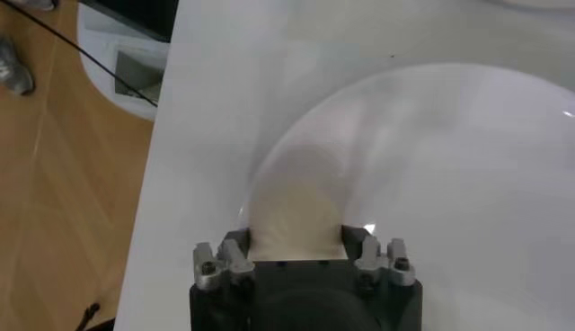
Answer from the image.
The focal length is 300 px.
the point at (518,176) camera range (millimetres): 224
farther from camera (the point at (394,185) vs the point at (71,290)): point at (71,290)
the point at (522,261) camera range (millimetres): 224
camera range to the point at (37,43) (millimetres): 1202
